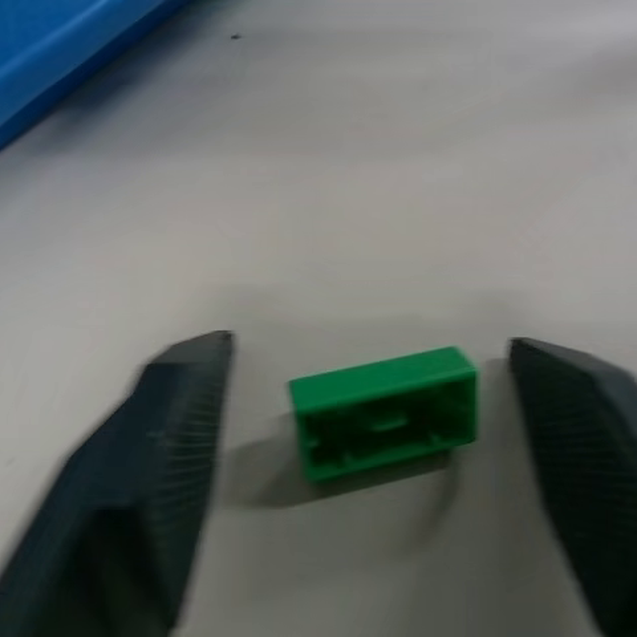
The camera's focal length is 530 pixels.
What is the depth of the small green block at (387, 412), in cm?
9.0
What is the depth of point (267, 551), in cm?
8.7
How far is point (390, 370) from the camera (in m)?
0.091
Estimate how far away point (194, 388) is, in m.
0.077
